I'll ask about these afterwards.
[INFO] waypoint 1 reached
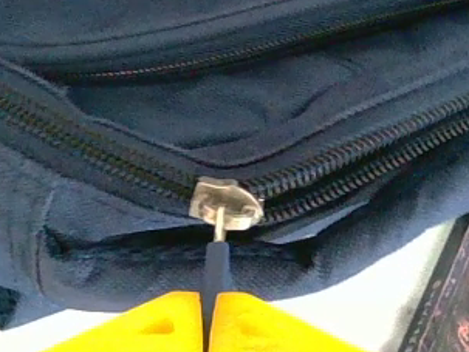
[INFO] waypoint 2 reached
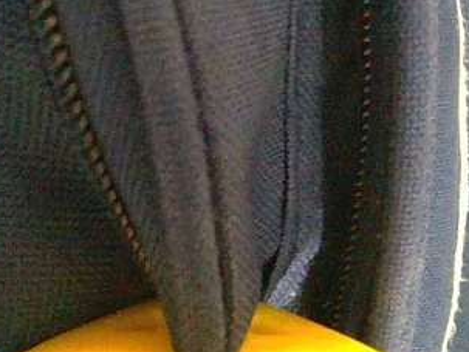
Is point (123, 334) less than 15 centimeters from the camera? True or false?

true

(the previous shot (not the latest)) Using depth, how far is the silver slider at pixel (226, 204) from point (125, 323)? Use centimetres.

About 2.4 centimeters apart.

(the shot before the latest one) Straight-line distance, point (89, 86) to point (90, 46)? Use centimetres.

The distance is about 1.2 centimeters.

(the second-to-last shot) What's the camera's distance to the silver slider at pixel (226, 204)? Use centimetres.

Depth: 9.3 centimeters.

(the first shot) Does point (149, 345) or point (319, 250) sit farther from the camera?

It would be point (319, 250).

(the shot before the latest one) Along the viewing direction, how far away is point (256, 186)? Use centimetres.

I'd estimate 9.6 centimeters.

